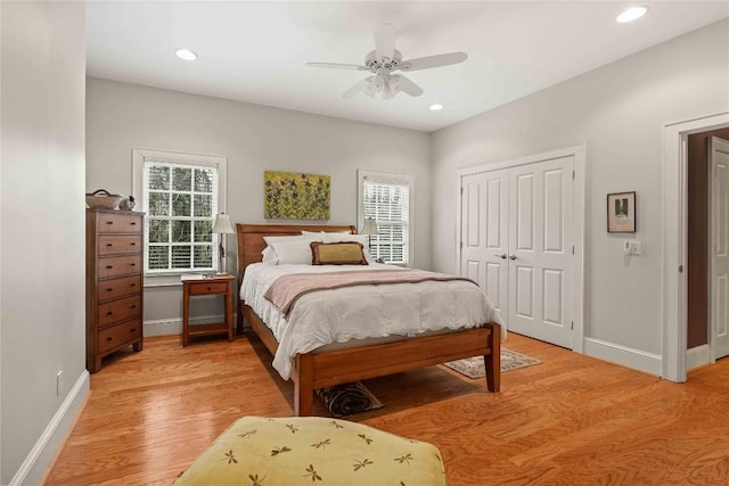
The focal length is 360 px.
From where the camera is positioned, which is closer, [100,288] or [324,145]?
[100,288]

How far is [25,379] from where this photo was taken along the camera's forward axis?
1.57 meters

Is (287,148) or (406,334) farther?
(287,148)

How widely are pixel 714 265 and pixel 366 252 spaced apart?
343cm

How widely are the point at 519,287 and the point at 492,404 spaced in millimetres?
2128

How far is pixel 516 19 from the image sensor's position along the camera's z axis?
2748 mm

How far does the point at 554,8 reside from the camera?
260cm

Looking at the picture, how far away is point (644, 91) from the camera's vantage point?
316 cm

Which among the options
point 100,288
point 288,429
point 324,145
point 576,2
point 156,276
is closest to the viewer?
point 288,429

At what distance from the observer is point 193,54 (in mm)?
3279

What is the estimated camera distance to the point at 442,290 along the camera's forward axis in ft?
8.57

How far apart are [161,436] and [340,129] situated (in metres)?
4.07

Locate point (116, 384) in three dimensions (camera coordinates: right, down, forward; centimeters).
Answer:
(-191, 109, 280)

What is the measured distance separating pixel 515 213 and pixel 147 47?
13.5 feet

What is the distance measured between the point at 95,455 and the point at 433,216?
4835 millimetres

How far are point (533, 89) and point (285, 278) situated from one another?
11.2 feet

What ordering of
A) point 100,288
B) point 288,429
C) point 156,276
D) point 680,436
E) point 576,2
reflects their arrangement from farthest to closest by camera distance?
point 156,276 → point 100,288 → point 576,2 → point 680,436 → point 288,429

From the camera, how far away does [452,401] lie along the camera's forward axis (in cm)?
255

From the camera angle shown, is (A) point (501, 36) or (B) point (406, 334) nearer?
(B) point (406, 334)

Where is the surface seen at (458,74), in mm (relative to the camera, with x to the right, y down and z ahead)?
(953, -1709, 3684)

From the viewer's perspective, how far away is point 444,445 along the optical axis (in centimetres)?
202

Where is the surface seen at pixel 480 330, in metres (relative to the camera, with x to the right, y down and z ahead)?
(0.86, 0.65, 2.71)

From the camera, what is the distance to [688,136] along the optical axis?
3072 mm
